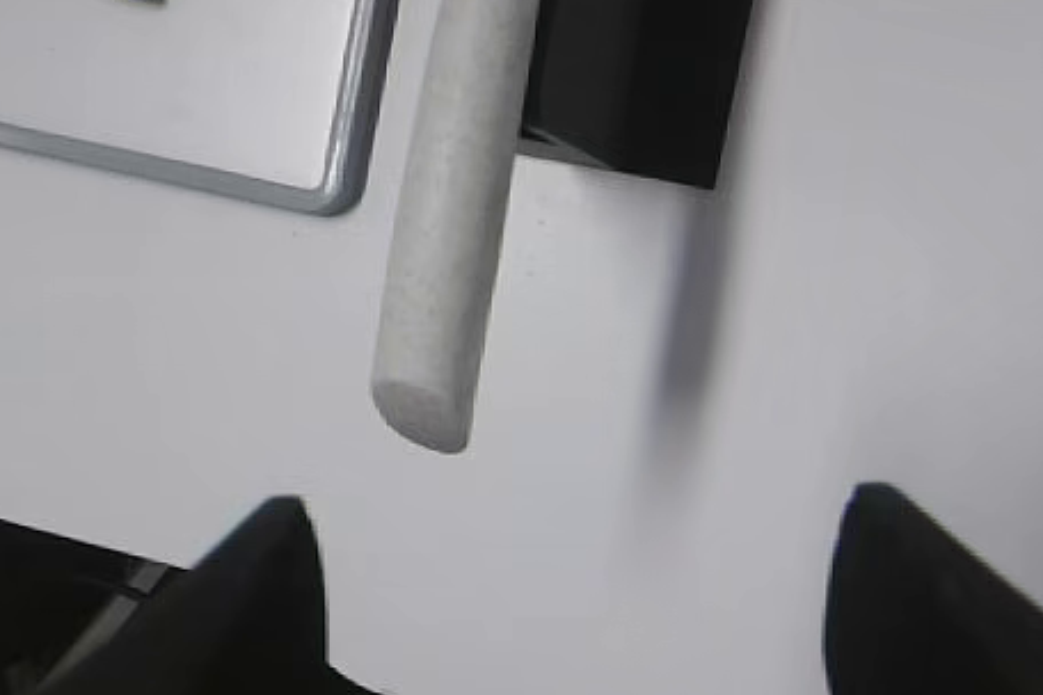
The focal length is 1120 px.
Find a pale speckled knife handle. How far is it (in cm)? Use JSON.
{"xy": [465, 136], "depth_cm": 20.9}
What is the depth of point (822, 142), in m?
0.341
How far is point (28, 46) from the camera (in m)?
0.379
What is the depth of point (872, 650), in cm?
10.6
